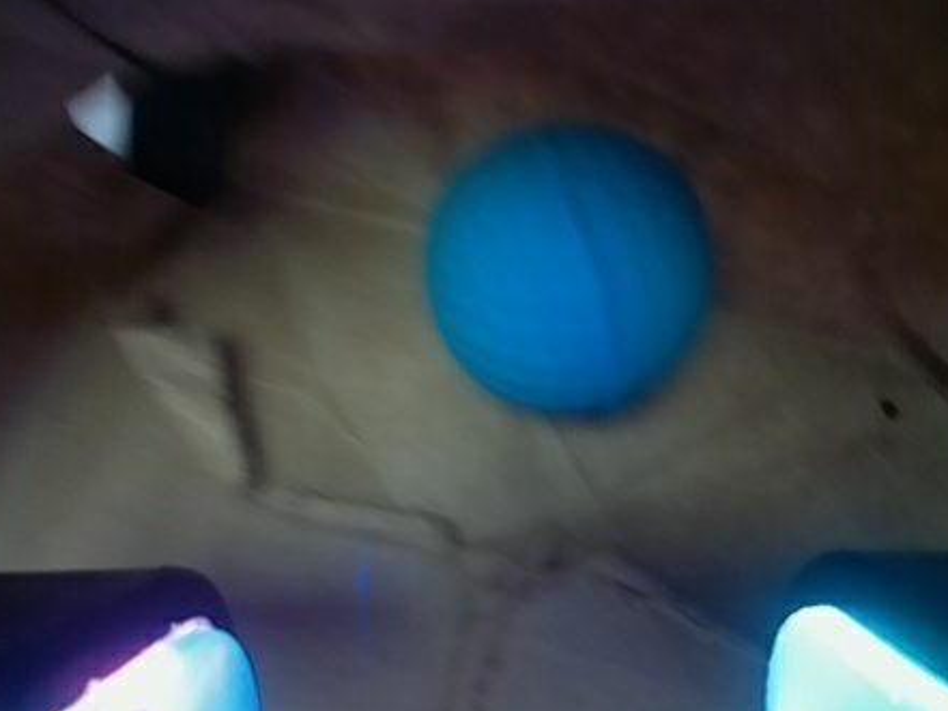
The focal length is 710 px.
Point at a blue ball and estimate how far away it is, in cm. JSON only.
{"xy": [570, 239], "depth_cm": 8.5}
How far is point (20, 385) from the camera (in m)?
0.11
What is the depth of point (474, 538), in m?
0.10
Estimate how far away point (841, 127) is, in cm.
9.8
